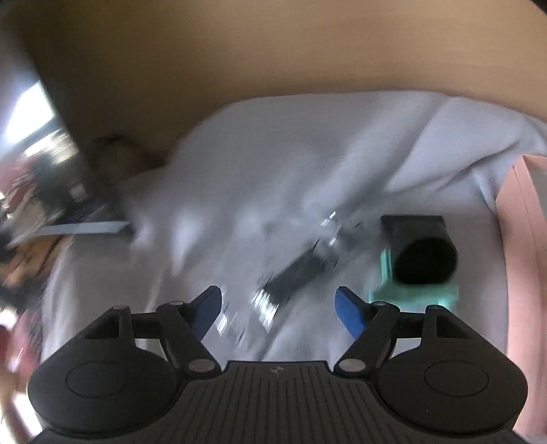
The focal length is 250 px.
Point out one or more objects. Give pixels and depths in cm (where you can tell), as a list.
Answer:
- open pink box (523, 239)
- black cylinder (420, 252): 14.9 cm

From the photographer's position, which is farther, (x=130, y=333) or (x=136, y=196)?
(x=136, y=196)

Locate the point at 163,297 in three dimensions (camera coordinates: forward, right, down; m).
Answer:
(0.234, -0.113, 0.070)

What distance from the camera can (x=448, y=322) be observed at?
0.07 meters

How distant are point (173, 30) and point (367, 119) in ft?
0.64

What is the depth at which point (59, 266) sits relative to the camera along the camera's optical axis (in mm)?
238

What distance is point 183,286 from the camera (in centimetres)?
24.0

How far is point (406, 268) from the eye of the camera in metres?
0.15

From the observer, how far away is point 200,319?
10.0cm

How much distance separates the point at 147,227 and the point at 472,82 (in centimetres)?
35.6

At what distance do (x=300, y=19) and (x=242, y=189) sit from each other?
0.15 m

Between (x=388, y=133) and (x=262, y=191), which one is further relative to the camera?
(x=262, y=191)

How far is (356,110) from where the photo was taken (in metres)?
0.18

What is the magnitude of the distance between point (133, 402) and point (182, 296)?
209mm

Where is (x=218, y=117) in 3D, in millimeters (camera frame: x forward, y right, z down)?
(200, -48, -94)

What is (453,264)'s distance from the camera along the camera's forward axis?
0.14m

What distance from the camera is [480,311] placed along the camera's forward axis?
0.14m

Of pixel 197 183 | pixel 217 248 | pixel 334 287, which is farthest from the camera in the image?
pixel 217 248
